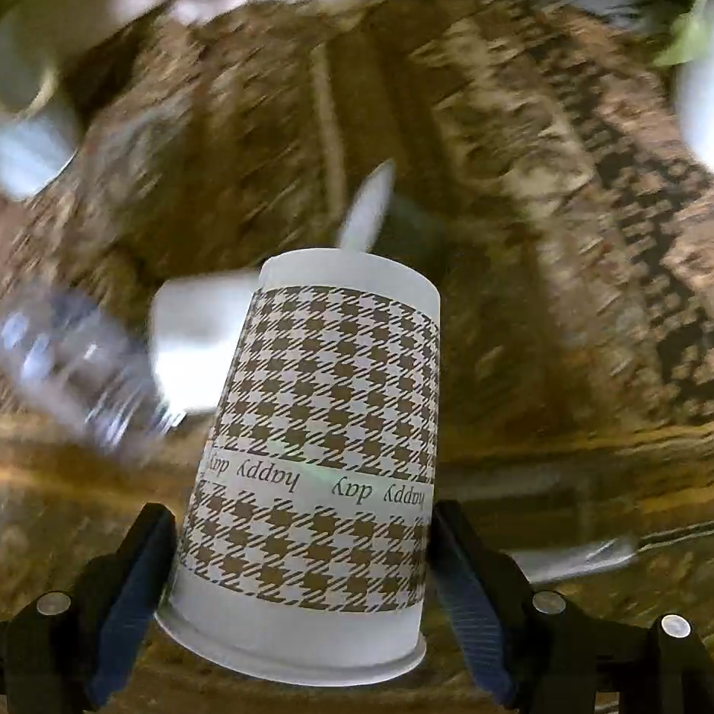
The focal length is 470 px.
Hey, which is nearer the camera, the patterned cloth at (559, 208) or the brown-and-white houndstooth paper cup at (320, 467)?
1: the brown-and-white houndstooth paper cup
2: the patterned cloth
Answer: 1
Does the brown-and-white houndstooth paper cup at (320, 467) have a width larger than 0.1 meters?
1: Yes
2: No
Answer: 2
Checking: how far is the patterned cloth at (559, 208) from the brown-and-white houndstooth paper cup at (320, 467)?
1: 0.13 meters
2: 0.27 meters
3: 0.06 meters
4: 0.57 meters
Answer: 2
